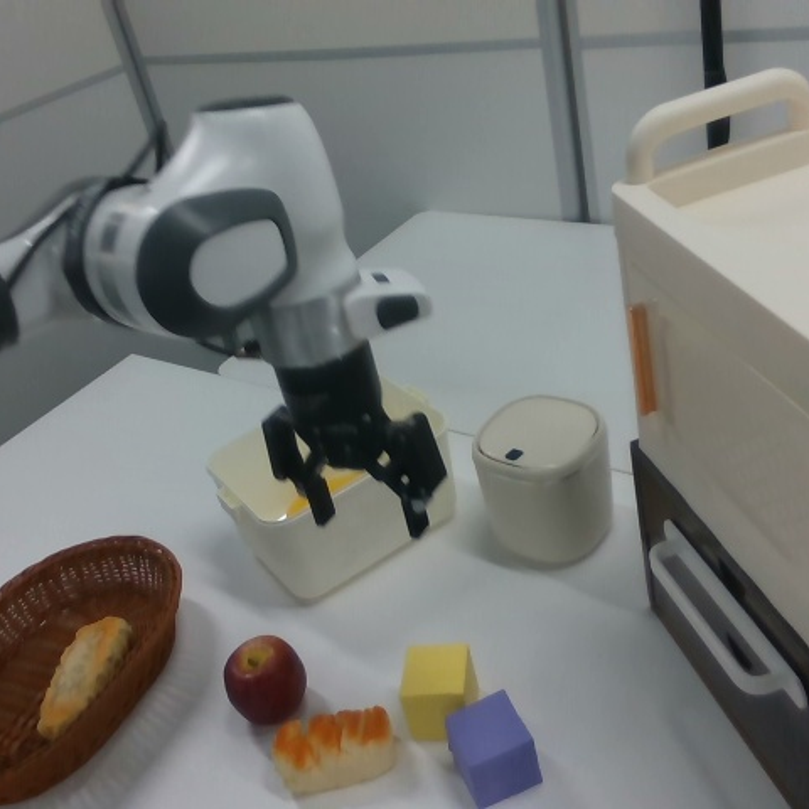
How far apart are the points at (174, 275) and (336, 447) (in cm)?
22.7
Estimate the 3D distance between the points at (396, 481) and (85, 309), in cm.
26.0
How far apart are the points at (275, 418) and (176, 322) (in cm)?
19.9
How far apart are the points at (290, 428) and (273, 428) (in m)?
0.013
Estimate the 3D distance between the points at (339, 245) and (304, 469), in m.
0.196
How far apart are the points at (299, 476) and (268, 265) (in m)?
0.233
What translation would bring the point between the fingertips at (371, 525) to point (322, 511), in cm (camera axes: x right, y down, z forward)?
-4.1, -1.0, 1.4
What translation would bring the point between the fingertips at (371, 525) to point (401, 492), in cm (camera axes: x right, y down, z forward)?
2.4, -3.1, -5.5
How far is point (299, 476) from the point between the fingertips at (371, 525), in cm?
7.2
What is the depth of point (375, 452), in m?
0.778
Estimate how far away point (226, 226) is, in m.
0.625
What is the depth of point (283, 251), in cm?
65.7
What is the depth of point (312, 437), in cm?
80.1
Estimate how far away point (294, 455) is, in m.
0.851
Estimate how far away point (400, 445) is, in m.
0.759
